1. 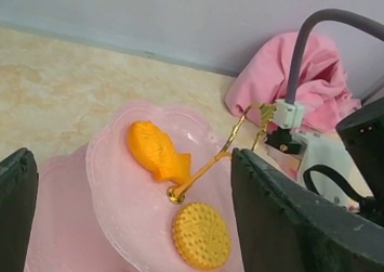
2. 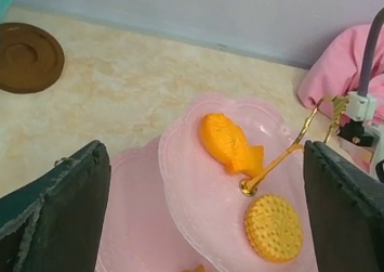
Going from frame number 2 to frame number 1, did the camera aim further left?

no

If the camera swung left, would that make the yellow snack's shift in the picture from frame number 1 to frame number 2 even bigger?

yes

